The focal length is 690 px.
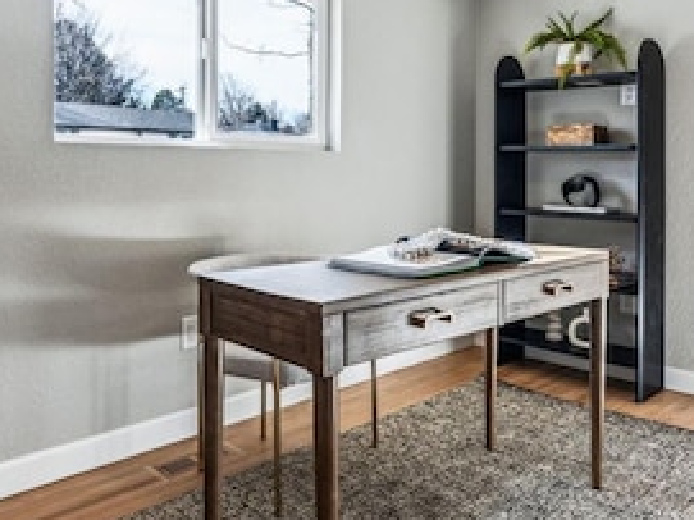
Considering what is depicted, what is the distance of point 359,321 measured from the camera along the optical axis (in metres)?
1.55

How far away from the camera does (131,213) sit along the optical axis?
267 cm

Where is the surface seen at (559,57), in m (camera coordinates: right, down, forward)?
(1.13, -1.08, 3.46)

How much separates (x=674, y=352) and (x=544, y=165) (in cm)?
123

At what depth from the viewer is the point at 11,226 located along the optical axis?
2382 millimetres

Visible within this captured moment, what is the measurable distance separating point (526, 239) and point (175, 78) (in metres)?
2.15

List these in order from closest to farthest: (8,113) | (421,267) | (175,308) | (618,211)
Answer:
(421,267)
(8,113)
(175,308)
(618,211)

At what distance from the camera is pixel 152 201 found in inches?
107

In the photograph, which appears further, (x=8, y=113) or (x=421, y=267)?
(x=8, y=113)

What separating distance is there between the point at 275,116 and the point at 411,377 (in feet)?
4.95

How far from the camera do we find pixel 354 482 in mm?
2499

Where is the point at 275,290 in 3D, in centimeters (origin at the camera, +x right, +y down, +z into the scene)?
(-15, 6, 160)

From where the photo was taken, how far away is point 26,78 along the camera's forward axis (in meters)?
2.36

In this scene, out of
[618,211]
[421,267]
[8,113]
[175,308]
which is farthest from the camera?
[618,211]

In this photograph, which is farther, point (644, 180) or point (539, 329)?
point (539, 329)

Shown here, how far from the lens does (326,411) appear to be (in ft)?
4.90

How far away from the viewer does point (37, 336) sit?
2.49m

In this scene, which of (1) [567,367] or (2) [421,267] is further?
(1) [567,367]

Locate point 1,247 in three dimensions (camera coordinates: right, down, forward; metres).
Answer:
(-1.11, -0.06, 2.37)

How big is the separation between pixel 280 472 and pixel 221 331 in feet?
2.57

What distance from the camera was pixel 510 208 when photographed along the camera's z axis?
3.84m

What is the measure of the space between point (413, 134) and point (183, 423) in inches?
74.6

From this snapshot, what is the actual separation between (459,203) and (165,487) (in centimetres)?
234
